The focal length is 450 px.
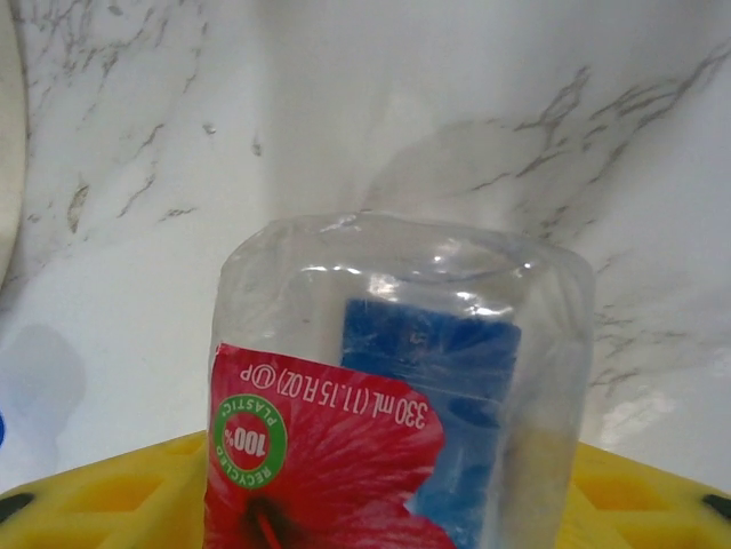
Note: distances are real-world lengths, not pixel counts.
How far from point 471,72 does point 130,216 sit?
9.7cm

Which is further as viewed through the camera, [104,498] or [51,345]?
[51,345]

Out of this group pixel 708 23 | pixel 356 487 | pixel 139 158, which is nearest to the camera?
pixel 356 487

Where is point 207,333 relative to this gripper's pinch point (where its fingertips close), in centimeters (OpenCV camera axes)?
(-4.4, -2.1, 3.1)

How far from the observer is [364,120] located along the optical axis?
105 millimetres

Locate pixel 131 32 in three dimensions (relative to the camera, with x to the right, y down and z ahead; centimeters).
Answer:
(-6.1, -6.4, 11.7)

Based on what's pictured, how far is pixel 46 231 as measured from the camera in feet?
0.436

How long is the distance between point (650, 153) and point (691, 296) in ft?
0.101

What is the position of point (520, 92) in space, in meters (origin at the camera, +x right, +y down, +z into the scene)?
(0.033, -0.040, 0.096)

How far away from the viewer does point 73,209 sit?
0.130 meters

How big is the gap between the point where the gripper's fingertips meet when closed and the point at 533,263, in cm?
5.4

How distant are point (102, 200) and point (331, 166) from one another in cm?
6.9

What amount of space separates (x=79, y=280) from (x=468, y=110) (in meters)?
0.119

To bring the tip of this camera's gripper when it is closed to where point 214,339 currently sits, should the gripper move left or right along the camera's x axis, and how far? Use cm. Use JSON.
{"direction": "left", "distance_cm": 4.0}

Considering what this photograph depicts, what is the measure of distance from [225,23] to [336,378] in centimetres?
9.6

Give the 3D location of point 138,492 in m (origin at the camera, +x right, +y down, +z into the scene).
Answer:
(-0.036, 0.034, 0.070)

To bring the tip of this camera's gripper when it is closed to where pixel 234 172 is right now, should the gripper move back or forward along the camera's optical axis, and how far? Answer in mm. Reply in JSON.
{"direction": "forward", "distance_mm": 22}

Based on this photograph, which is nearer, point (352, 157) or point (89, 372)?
point (352, 157)

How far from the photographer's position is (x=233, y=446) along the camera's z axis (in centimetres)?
6.3

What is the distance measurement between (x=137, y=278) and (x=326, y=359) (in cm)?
8.8

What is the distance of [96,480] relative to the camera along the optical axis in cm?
6.8

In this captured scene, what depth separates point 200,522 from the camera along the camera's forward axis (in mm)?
68

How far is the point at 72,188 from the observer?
0.129 meters

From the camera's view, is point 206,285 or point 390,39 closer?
point 390,39

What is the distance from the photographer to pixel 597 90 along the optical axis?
0.092 meters

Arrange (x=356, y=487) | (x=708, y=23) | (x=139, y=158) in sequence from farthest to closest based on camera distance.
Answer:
(x=139, y=158) > (x=708, y=23) > (x=356, y=487)

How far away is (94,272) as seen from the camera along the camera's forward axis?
131 millimetres
